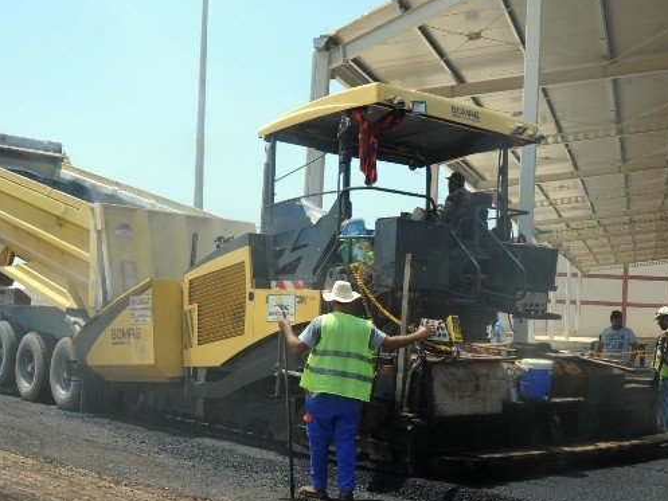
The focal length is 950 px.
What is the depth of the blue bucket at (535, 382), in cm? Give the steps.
Edge pixels: (536, 358), (536, 400)
Real size ≈ 33.0 cm
Size in pixels = 400 - 358 = 42 px
Depth = focal length × real size / size in pixels = 950 × 33.0 / 42 = 746.4 cm
